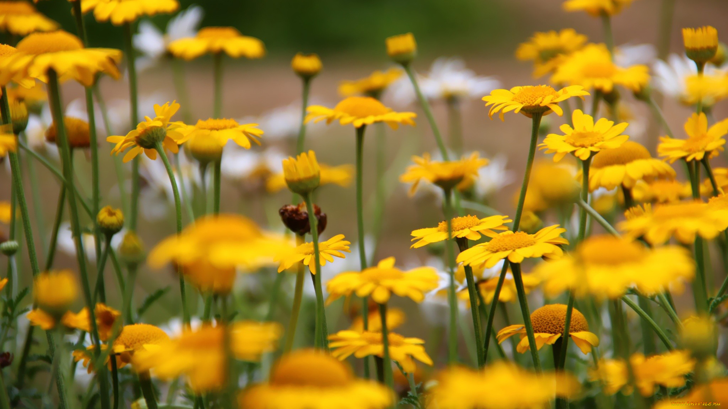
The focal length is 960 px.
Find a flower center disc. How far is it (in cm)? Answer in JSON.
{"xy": [510, 241], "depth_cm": 29.3}
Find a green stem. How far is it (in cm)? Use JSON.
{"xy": [178, 226], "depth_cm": 32.1}
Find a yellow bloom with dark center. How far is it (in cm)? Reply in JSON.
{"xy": [617, 269], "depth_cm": 24.4}
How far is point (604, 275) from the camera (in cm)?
24.1
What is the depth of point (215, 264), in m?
0.22
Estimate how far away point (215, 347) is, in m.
0.24
